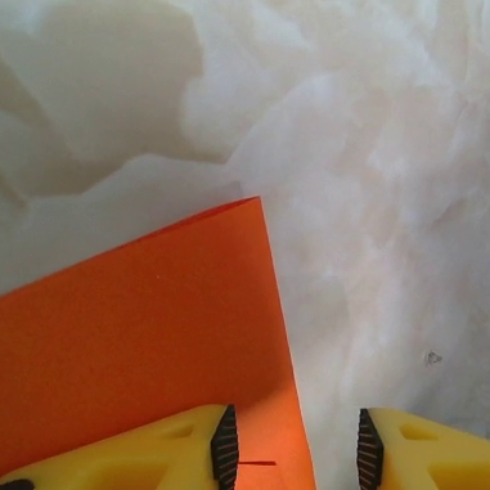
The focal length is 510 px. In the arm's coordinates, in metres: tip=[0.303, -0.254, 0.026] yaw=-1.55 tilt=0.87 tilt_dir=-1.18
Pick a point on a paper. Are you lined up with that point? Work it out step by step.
Paper: pixel (108, 344)
Spot straight below the gripper: (259, 412)
Error right in the image ~ -0.031 m
Error up in the image ~ 0.023 m
Image right, in the arm's axes = (cos(yaw), sin(yaw)) = (cos(-1.55), sin(-1.55)) = (0.021, -1.000)
Image up, in the arm's axes = (-sin(yaw), cos(yaw)) = (1.000, 0.021)
Move = error right * image right + error up * image up = -0.031 * (0.021, -1.000) + 0.023 * (1.000, 0.021) = (0.022, 0.031) m
New position = tip + move = (0.303, -0.254) + (0.022, 0.031) = (0.325, -0.223) m
Distance to move = sqrt(0.022**2 + 0.031**2) = 0.038 m
Lined up (within 0.02 m)? 0.038 >= 0.02, so no
